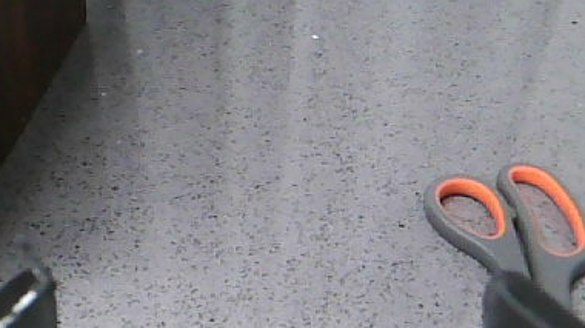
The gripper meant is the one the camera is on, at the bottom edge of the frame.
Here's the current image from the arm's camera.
Please estimate how far the scissors lies ahead of the gripper tips along its pointing axis.
(A) 4.2 in
(B) 8.3 in
Answer: B
What lateral offset separates the scissors from the gripper's fingertips?
(A) left 4.5 in
(B) right 4.5 in
Answer: B
